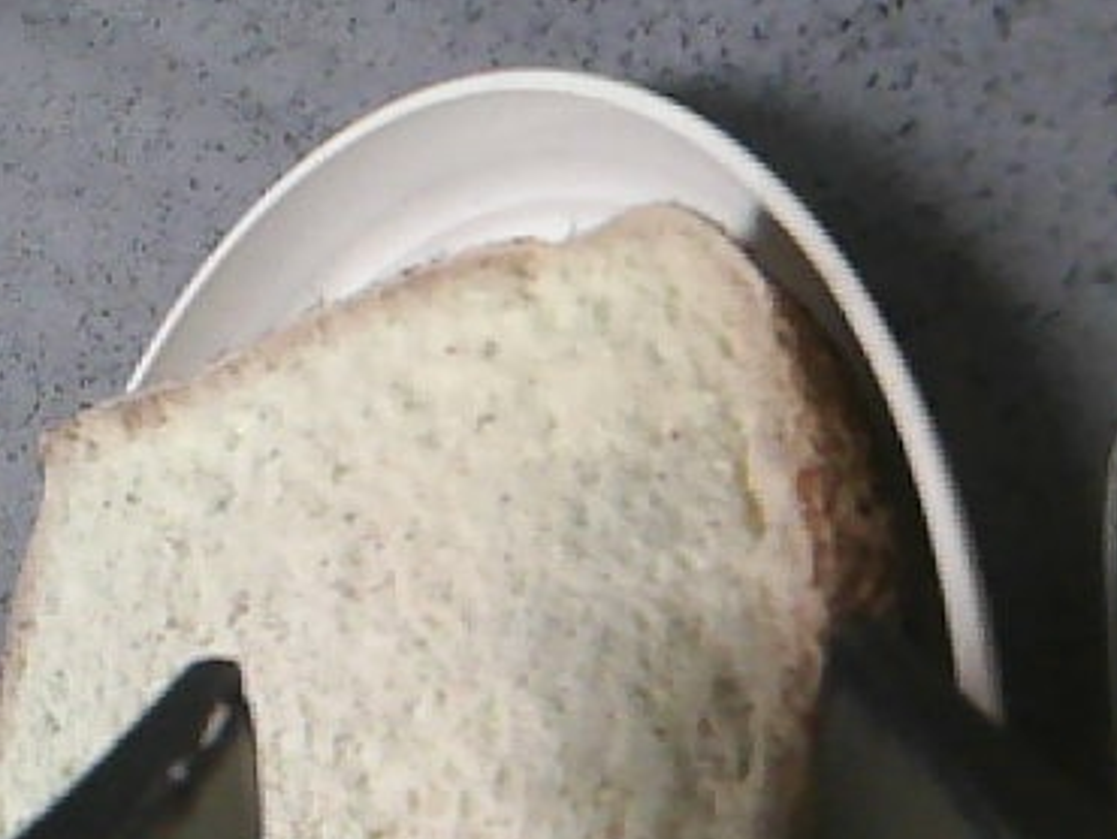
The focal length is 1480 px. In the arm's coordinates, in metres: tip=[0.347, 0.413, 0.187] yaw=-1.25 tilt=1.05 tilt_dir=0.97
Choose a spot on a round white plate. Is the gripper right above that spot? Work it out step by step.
Round white plate: pixel (532, 152)
Where the gripper would land: (768, 778)
Error right in the image ~ -0.051 m
Error up in the image ~ 0.095 m
Image right, in the arm's axes = (cos(yaw), sin(yaw)) = (cos(-1.25), sin(-1.25)) = (0.315, -0.949)
Image up, in the arm's axes = (-sin(yaw), cos(yaw)) = (0.949, 0.315)
Move = error right * image right + error up * image up = -0.051 * (0.315, -0.949) + 0.095 * (0.949, 0.315) = (0.074, 0.078) m
Target = tip + move = (0.347, 0.413) + (0.074, 0.078) = (0.421, 0.491) m
Distance to move = sqrt(0.074**2 + 0.078**2) = 0.108 m
Lined up (within 0.02 m)? 0.108 >= 0.02, so no
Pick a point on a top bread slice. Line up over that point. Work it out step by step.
Top bread slice: pixel (523, 523)
Where the gripper would land: (768, 778)
Error right in the image ~ -0.031 m
Error up in the image ~ 0.030 m
Image right, in the arm's axes = (cos(yaw), sin(yaw)) = (cos(-1.25), sin(-1.25)) = (0.315, -0.949)
Image up, in the arm's axes = (-sin(yaw), cos(yaw)) = (0.949, 0.315)
Move = error right * image right + error up * image up = -0.031 * (0.315, -0.949) + 0.030 * (0.949, 0.315) = (0.019, 0.039) m
Target = tip + move = (0.347, 0.413) + (0.019, 0.039) = (0.366, 0.452) m
Distance to move = sqrt(0.019**2 + 0.039**2) = 0.043 m
Lined up already (within 0.02 m)? 0.043 >= 0.02, so no
